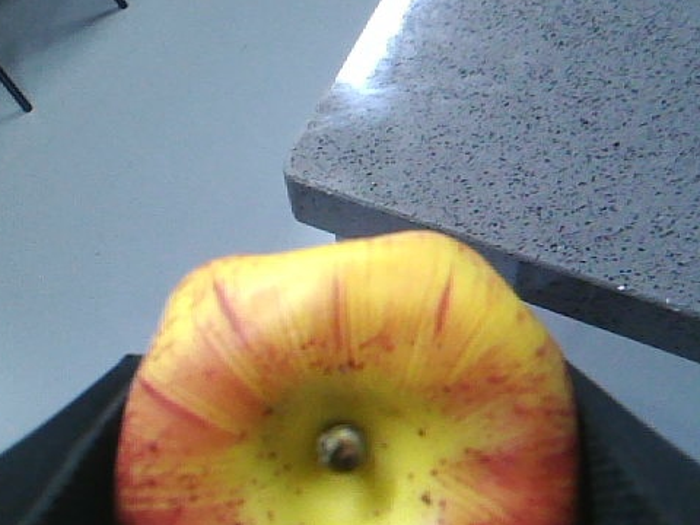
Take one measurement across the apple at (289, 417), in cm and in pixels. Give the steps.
Physical size ≈ 5.8 cm
Edges: (124, 417), (575, 417)
Size in pixels = 575 − 124 = 451 px
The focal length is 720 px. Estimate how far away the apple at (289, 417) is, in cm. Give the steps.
Depth = focal length × physical size / size in pixels = 720 × 5.8 / 451 = 9.3 cm
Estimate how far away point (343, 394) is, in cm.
9.1
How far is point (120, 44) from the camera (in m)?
1.648
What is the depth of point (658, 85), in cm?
36.2
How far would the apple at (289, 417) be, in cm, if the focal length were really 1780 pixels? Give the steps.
Depth = focal length × physical size / size in pixels = 1780 × 5.8 / 451 = 22.9 cm
